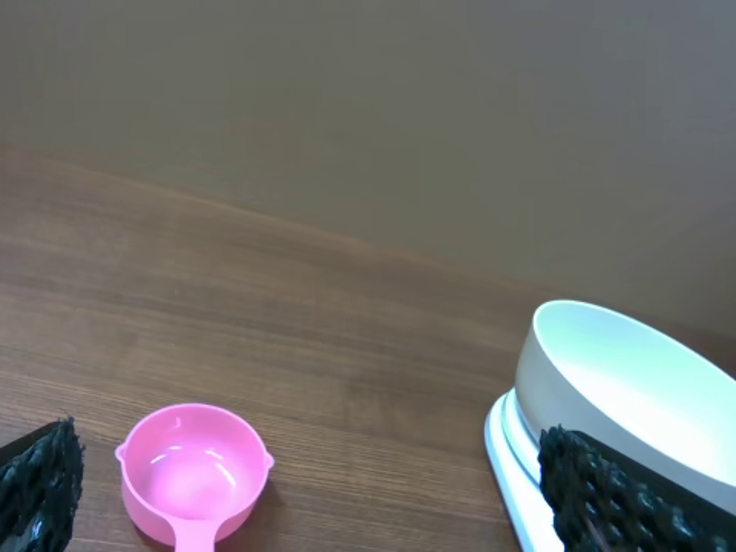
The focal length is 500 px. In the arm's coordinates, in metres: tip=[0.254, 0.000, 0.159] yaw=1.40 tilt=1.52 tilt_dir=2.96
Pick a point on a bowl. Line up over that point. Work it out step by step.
Bowl: pixel (614, 382)
Where the gripper would land: below the image
Error right in the image: about 0.272 m
Error up in the image: about 0.236 m
Image right, in the arm's axes = (cos(yaw), sin(yaw)) = (cos(1.40), sin(1.40)) = (0.170, 0.985)
Image up, in the arm's axes = (-sin(yaw), cos(yaw)) = (-0.985, 0.170)
Move = error right * image right + error up * image up = 0.272 * (0.170, 0.985) + 0.236 * (-0.985, 0.170) = (-0.186, 0.308) m
Goal = tip + move = (0.254, 0.000) + (-0.186, 0.308) = (0.068, 0.308) m
Length of the move = sqrt((-0.186)^2 + 0.308^2) = 0.360 m
Lined up to begin with (within 0.02 m)? 0.360 >= 0.02, so no
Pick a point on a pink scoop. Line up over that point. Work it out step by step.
Pink scoop: pixel (193, 459)
Where the gripper would land: below the image
Error right in the image: about -0.029 m
Error up in the image: about 0.129 m
Image right, in the arm's axes = (cos(yaw), sin(yaw)) = (cos(1.40), sin(1.40)) = (0.170, 0.985)
Image up, in the arm's axes = (-sin(yaw), cos(yaw)) = (-0.985, 0.170)
Move = error right * image right + error up * image up = -0.029 * (0.170, 0.985) + 0.129 * (-0.985, 0.170) = (-0.132, -0.007) m
Goal = tip + move = (0.254, 0.000) + (-0.132, -0.007) = (0.122, -0.007) m
Length of the move = sqrt((-0.132)^2 + (-0.007)^2) = 0.132 m
Lined up to begin with (within 0.02 m)? 0.132 >= 0.02, so no
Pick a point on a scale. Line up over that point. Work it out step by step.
Scale: pixel (511, 443)
Where the gripper would land: below the image
Error right in the image: about 0.173 m
Error up in the image: about 0.173 m
Image right, in the arm's axes = (cos(yaw), sin(yaw)) = (cos(1.40), sin(1.40)) = (0.170, 0.985)
Image up, in the arm's axes = (-sin(yaw), cos(yaw)) = (-0.985, 0.170)
Move = error right * image right + error up * image up = 0.173 * (0.170, 0.985) + 0.173 * (-0.985, 0.170) = (-0.141, 0.200) m
Goal = tip + move = (0.254, 0.000) + (-0.141, 0.200) = (0.113, 0.200) m
Length of the move = sqrt((-0.141)^2 + 0.200^2) = 0.245 m
Lined up to begin with (within 0.02 m)? 0.245 >= 0.02, so no
